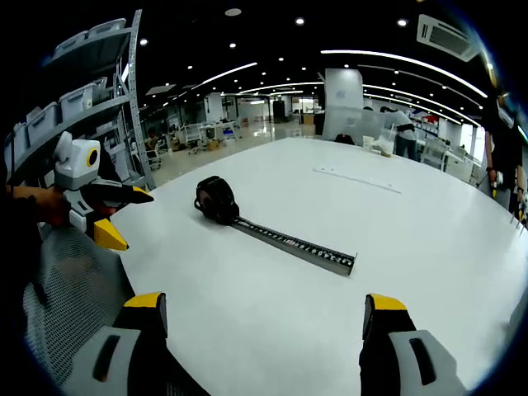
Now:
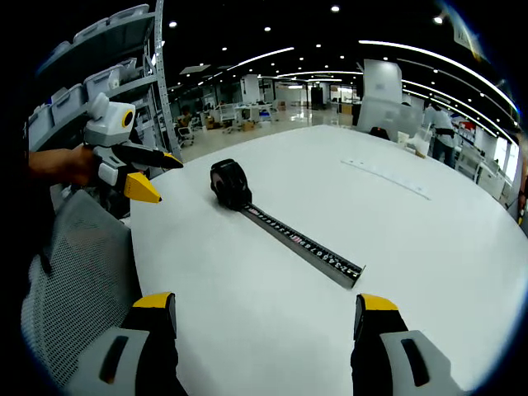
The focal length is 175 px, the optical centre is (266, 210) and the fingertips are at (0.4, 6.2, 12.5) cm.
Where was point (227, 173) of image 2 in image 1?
[214, 190]
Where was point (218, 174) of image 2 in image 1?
[205, 191]
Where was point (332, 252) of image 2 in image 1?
[324, 248]
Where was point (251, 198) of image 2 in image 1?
[238, 212]
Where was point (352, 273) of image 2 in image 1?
[346, 262]
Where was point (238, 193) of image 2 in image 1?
[226, 208]
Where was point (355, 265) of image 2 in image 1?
[347, 255]
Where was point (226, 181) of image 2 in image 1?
[214, 197]
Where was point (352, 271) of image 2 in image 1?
[346, 260]
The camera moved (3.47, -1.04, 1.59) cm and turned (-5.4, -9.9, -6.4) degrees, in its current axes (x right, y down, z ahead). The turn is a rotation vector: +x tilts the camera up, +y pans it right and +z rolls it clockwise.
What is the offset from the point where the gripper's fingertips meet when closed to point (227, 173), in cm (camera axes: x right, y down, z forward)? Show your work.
In image 1: (214, 190)
Lens distortion: small
Without the rotation = (214, 190) rotated by (5.4, 9.9, 6.4) degrees = (248, 170)
Parallax in x = 248 − 227 = 21 px
Pixels from centre = 248 − 266 = -18 px
Depth = (focal length × move right − pixels from centre × move ahead) ÷ parallax = (175 × 3.47 − (-18) × 1.59) ÷ 21 = (607.25 − (-28.62)) ÷ 21 = 635.87 ÷ 21 = 30.3 cm
Right of the camera ≈ -7.1 cm
Down from the camera ≈ -6.6 cm
Offset = (right, down, depth) − fingertips = (-7.1, -6.6, 30.3) − (0.4, 6.2, 12.5) = (-7.5, -12.8, 17.8) cm
If I closed now, would that point be between the fingertips? no
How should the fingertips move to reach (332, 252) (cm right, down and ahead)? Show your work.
In image 1: (324, 248)
Lens distortion: small
Without the rotation = (324, 248) rotated by (5.4, 9.9, 6.4) degrees = (354, 241)
Parallax in x = 354 − 332 = 22 px
Pixels from centre = 354 − 266 = 88 px
Depth = (focal length × move right − pixels from centre × move ahead) ÷ parallax = (175 × 3.47 − 88 × 1.59) ÷ 22 = (607.25 − 139.92) ÷ 22 = 467.33 ÷ 22 = 21.2 cm
Right of the camera ≈ 8.5 cm
Down from the camera ≈ 5.4 cm
Offset = (right, down, depth) − fingertips = (8.5, 5.4, 21.2) − (0.4, 6.2, 12.5) = (8.1, -0.8, 8.7) cm
If I closed now, would that point be between the fingertips? no
